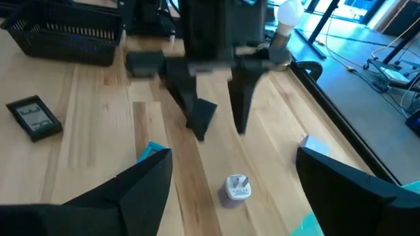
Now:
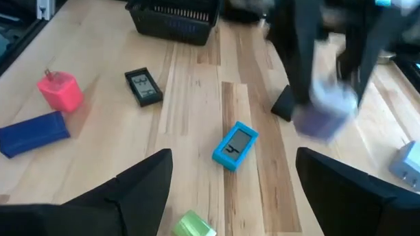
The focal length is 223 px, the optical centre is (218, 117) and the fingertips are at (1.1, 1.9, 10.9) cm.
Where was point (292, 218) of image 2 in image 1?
[214, 231]
